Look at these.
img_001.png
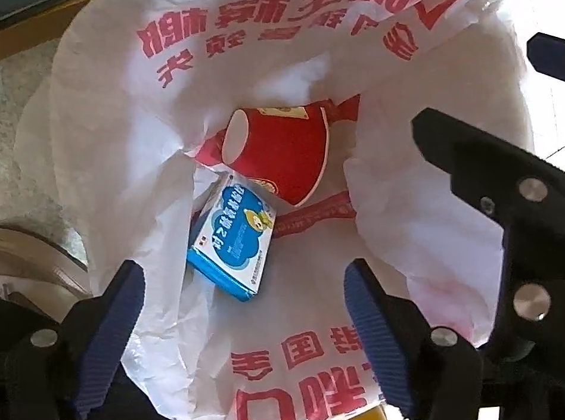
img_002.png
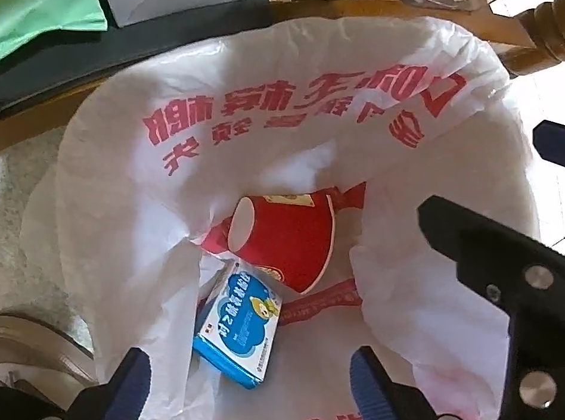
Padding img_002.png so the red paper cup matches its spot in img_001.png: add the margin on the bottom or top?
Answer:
Bottom.
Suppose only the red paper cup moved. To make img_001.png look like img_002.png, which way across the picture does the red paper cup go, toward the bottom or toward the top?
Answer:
Toward the bottom.
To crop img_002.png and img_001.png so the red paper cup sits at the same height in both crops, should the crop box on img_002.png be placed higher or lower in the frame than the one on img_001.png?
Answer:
Lower.
